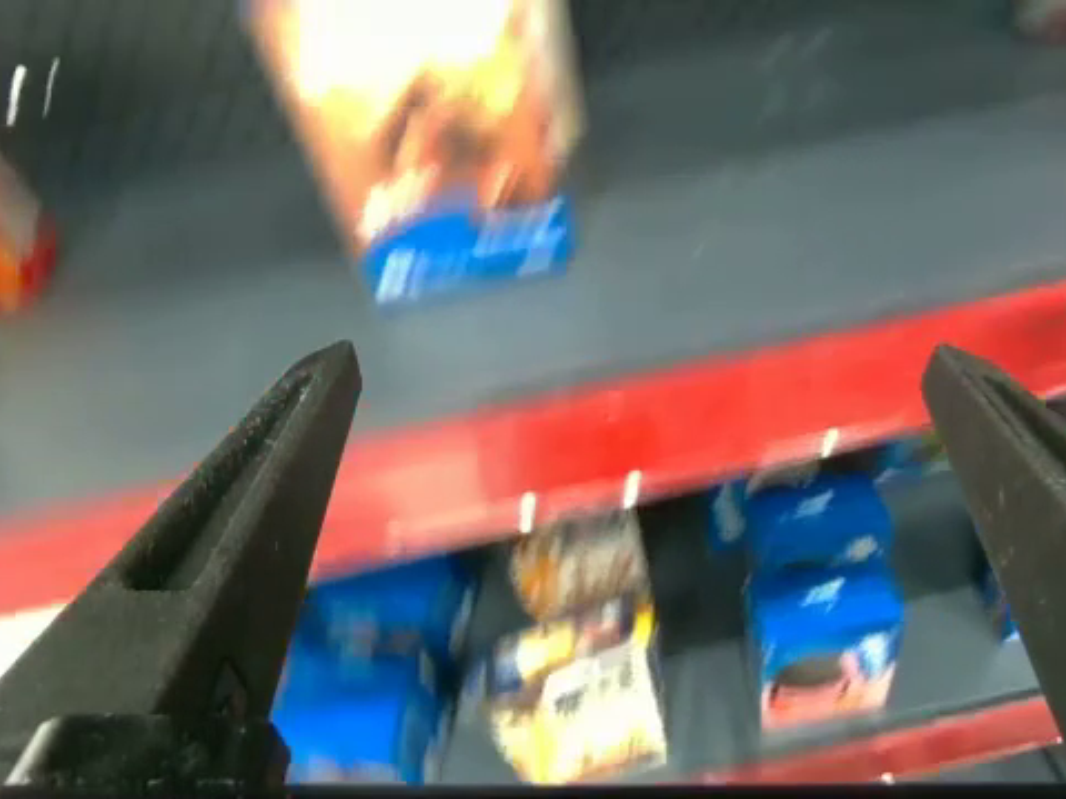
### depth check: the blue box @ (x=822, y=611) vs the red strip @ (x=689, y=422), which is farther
blue box

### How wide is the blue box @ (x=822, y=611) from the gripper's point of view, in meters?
0.093

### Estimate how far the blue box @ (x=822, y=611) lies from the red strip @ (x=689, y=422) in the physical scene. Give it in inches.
10.9

